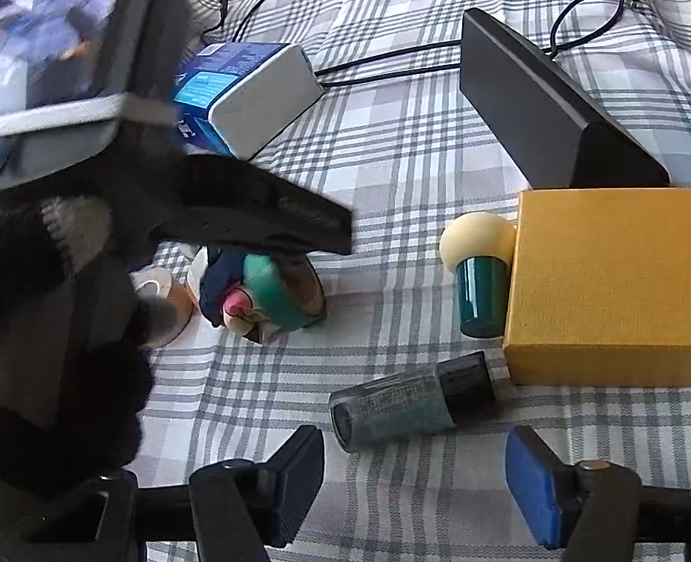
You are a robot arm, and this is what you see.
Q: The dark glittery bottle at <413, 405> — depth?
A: 22.0cm
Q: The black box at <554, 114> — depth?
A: 24.6cm
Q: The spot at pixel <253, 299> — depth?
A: 28.1cm
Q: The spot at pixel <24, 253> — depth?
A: 12.3cm
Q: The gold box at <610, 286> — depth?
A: 19.8cm
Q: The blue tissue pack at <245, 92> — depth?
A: 41.3cm
